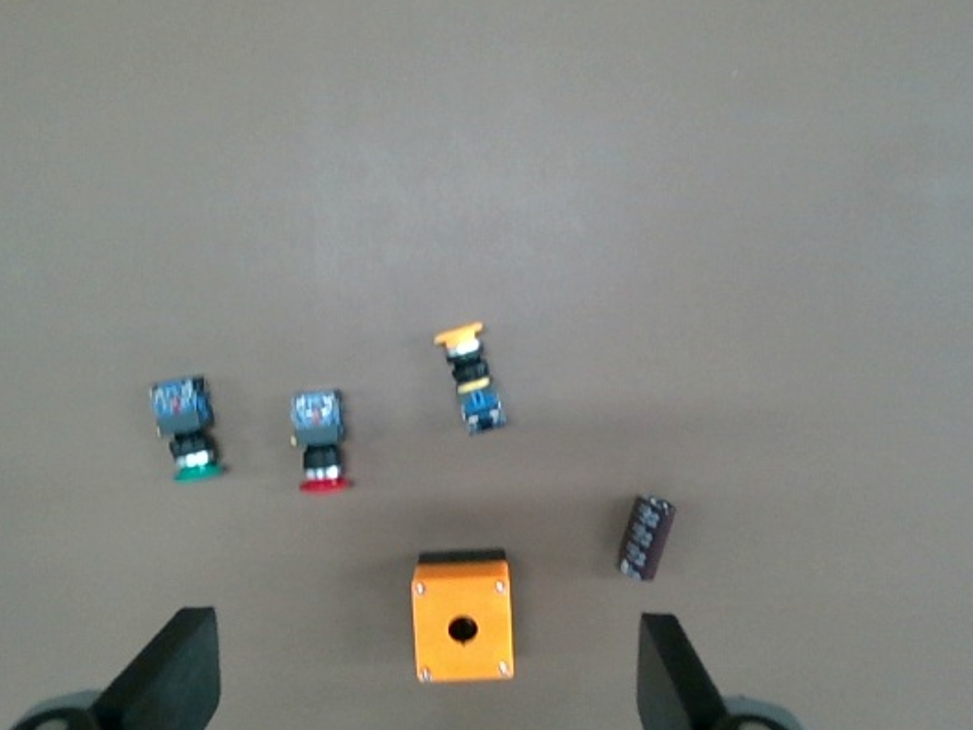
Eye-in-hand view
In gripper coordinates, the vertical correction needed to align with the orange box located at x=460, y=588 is 141 mm down.
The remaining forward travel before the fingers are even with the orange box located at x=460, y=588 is 347 mm.
